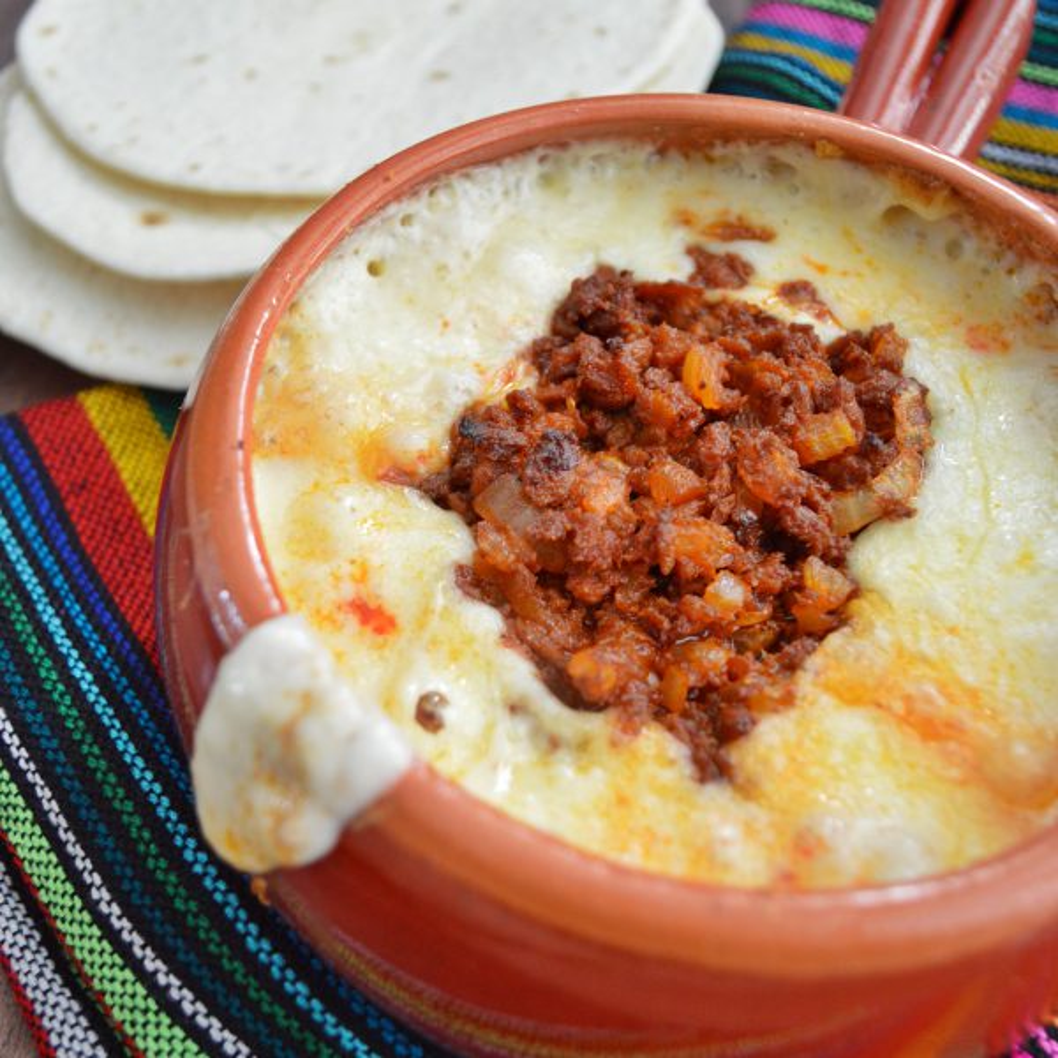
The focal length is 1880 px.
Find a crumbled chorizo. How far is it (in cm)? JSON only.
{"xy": [679, 496], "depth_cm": 23.7}
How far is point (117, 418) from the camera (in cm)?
31.3
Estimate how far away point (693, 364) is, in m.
0.25
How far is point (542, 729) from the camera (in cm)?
21.6
